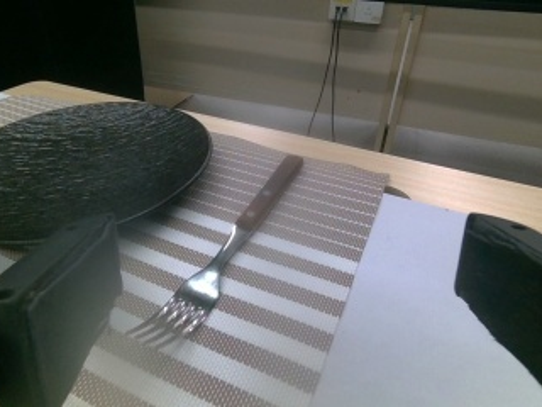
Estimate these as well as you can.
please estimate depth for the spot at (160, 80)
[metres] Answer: 1.573
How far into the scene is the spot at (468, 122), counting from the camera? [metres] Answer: 1.288
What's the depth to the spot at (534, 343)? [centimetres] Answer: 7.0
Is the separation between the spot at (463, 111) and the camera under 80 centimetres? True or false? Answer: False.
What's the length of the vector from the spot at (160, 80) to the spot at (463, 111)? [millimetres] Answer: 1193
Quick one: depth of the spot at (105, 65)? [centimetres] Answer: 112.6
